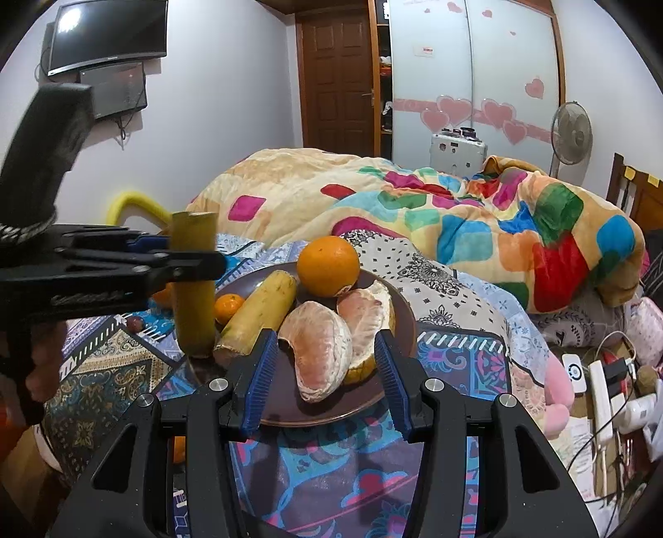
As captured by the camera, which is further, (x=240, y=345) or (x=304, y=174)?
(x=304, y=174)

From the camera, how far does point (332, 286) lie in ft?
0.785

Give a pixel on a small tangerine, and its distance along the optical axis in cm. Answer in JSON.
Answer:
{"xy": [228, 307], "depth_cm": 21.5}

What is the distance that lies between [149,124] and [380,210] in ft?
4.474

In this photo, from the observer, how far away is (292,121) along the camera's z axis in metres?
2.465

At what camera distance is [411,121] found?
5.314 ft

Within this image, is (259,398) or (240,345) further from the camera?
(240,345)

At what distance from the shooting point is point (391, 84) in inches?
60.40

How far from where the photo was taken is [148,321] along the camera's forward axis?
246 millimetres

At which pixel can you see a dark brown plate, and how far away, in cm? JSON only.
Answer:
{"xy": [404, 314], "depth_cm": 21.0}

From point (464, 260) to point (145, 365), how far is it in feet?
1.655

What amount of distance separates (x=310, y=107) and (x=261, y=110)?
26.55 inches

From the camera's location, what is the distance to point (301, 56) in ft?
6.515

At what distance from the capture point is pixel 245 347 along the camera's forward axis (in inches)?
6.55

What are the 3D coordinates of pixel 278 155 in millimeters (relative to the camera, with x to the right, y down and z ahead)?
(-151, -396, 782)

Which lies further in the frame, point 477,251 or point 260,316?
point 477,251

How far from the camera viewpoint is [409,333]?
0.627ft

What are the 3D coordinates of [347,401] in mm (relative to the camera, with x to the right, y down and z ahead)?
(15, 82, 151)

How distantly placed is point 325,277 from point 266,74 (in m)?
2.502
